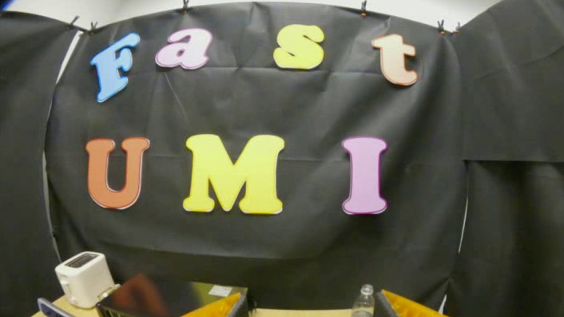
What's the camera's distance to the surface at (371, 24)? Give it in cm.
99.8 centimeters
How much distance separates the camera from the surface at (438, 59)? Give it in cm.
94.8 centimeters
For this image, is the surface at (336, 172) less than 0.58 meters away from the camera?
No
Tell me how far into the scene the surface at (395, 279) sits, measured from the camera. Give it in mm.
810 millimeters
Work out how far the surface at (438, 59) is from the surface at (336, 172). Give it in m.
0.802 meters
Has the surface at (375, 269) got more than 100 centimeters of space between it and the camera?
No
